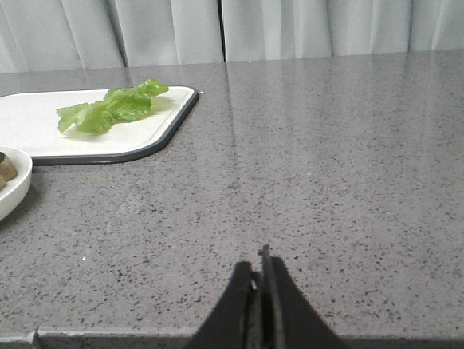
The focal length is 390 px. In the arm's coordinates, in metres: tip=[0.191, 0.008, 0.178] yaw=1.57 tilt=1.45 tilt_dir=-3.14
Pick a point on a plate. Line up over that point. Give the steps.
Plate: at (17, 188)
Spot straight below the gripper: below the image
Error right in the image: about -0.184 m
Error up in the image: about 0.172 m
Image right, in the arm's axes = (cos(yaw), sin(yaw)) = (cos(1.57), sin(1.57)) = (0.001, 1.000)
Image up, in the arm's axes = (-sin(yaw), cos(yaw)) = (-1.000, 0.001)
Move = error right * image right + error up * image up = -0.184 * (0.001, 1.000) + 0.172 * (-1.000, 0.001) = (-0.172, -0.184) m
Target = tip + move = (0.191, 0.008) + (-0.172, -0.184) = (0.019, -0.176) m
Distance to move = sqrt((-0.172)^2 + (-0.184)^2) = 0.252 m
Already lined up (within 0.02 m)? 0.252 >= 0.02, so no
